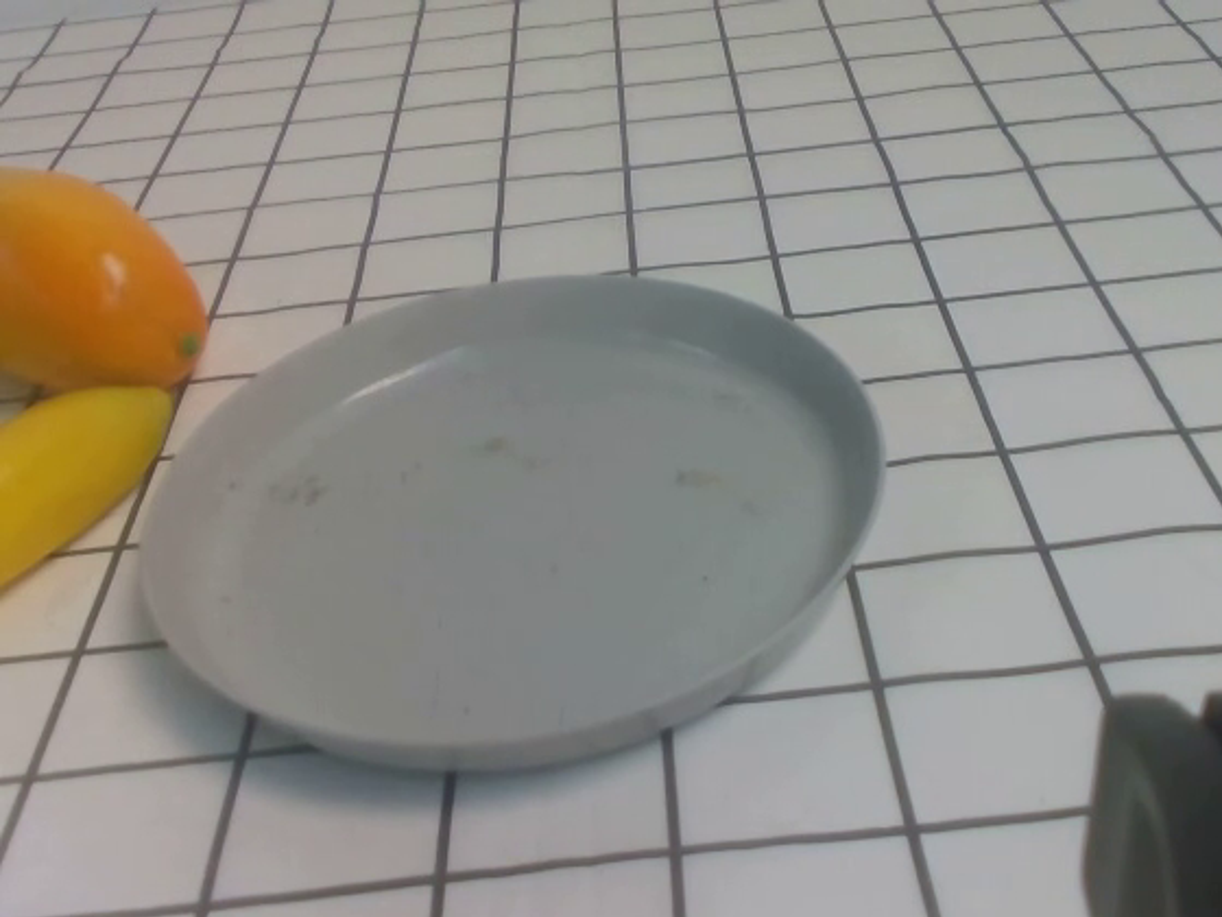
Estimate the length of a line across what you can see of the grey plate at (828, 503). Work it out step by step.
True size ≈ 19.0 cm
Edges: (140, 591), (883, 461)
Size in pixels = √((883 - 140)² + (591 - 461)²) = 754 px
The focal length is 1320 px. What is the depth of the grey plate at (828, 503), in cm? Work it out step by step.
Distance from the camera = focal length · true size / size in pixels = 1320 · 19.0 / 754 = 33.3 cm
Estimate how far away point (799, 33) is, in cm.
58.4
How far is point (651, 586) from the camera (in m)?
0.333
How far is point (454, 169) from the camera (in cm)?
51.7
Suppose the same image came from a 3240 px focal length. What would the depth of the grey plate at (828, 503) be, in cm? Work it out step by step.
Distance from the camera = focal length · true size / size in pixels = 3240 · 19.0 / 754 = 81.6 cm
